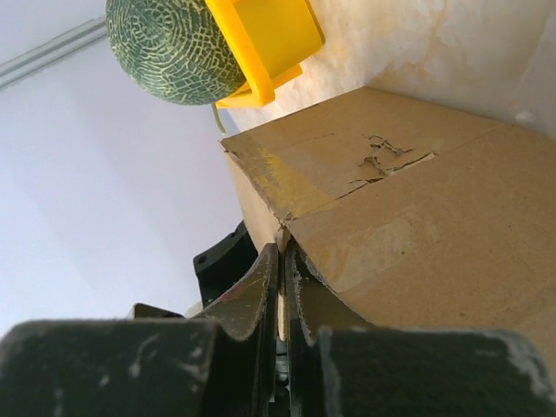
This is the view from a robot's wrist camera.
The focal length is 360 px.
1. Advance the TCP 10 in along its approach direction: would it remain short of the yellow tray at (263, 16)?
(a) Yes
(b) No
b
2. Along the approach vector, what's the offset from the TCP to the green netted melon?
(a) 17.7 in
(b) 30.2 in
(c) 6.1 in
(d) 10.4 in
c
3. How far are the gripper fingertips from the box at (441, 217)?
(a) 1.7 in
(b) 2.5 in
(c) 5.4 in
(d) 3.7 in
b
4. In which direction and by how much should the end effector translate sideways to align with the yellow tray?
0.6 in to the left
